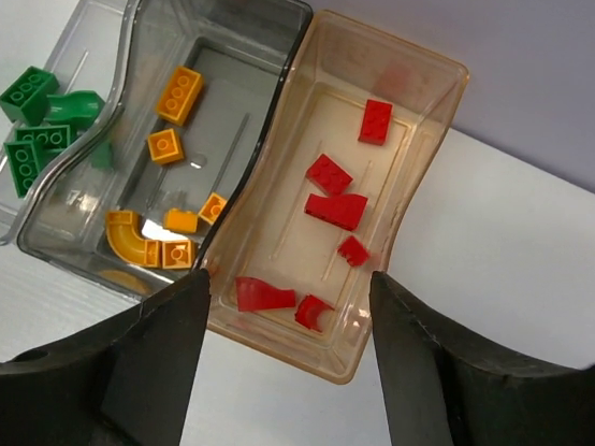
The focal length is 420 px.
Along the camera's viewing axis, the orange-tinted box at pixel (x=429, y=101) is 24 cm out.
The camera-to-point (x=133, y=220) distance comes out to 25 cm.
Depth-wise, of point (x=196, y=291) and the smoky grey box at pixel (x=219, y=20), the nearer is point (x=196, y=291).
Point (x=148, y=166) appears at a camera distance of 26 cm.
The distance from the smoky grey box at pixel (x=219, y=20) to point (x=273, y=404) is 23 cm.
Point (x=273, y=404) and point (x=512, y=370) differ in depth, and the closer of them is point (x=512, y=370).
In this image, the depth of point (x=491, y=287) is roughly 25 cm.
